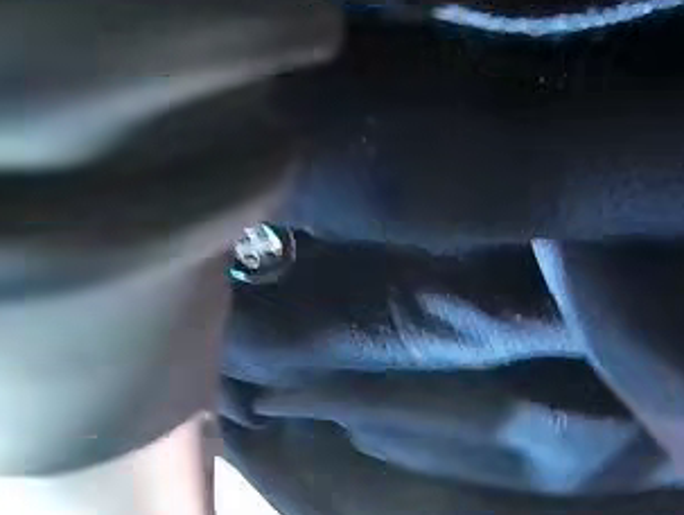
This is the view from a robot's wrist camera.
depth of the point at (129,143) - 8.4 centimetres
depth of the point at (14,73) - 8.3 centimetres
depth of the point at (89,62) - 7.4 centimetres
depth of the point at (186,281) - 9.4 centimetres
